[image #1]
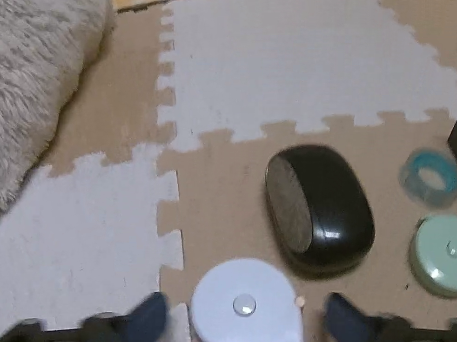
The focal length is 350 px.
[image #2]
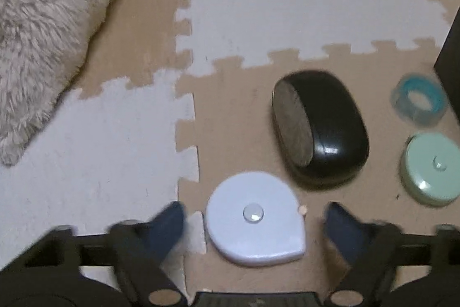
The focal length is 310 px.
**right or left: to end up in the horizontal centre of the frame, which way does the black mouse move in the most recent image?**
Left

